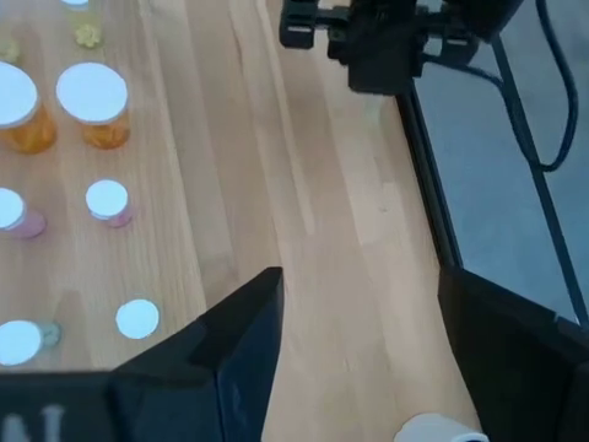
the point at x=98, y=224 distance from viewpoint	33.9 centimetres
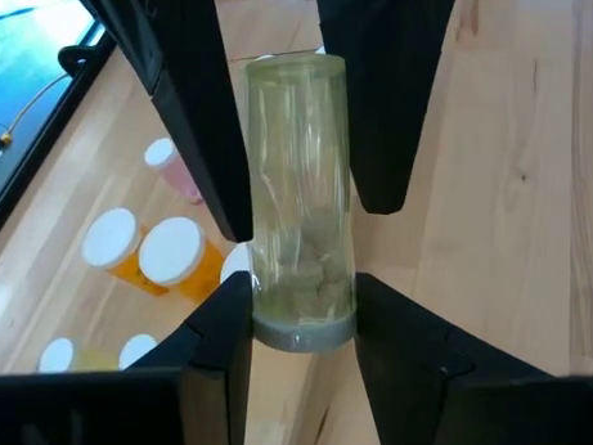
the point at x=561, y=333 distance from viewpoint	26.6 centimetres
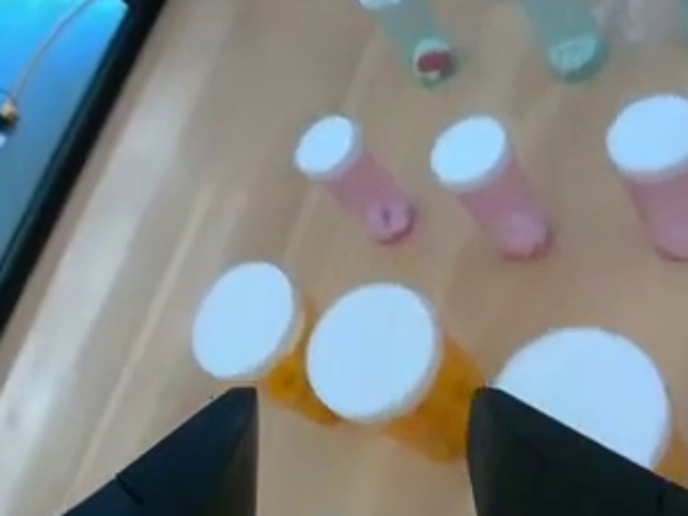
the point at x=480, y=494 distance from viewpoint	9.9 centimetres
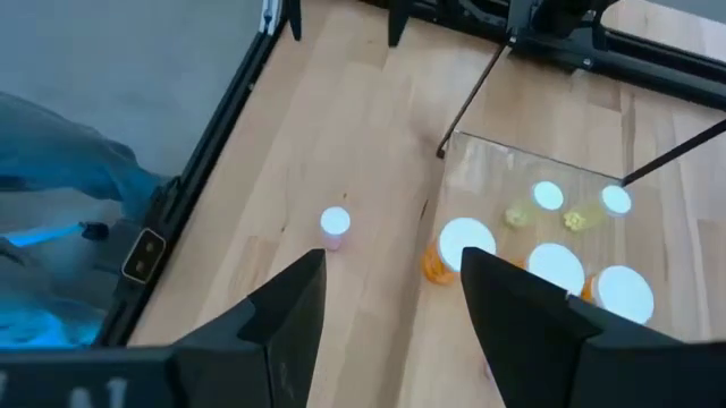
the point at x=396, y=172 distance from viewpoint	42.6 centimetres
